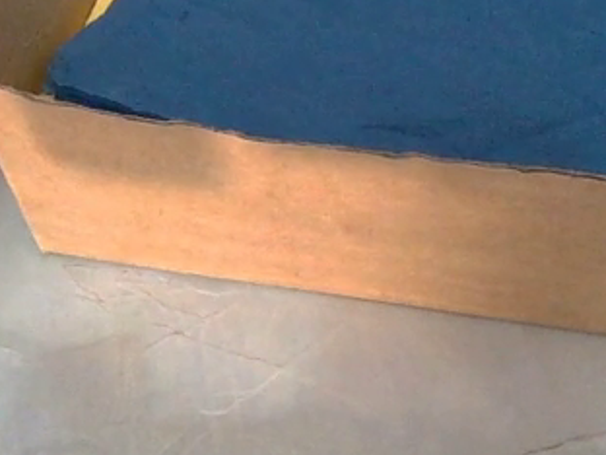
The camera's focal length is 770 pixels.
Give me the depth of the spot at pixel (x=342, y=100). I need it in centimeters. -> 16.3 cm.
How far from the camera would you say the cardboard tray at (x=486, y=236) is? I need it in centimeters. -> 14.3 cm.
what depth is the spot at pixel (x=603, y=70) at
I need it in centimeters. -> 17.0 cm.
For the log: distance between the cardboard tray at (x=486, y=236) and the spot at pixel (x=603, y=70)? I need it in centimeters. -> 5.7 cm.
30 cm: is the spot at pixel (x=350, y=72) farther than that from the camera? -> Nope.
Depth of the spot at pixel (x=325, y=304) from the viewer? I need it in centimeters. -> 17.4 cm.
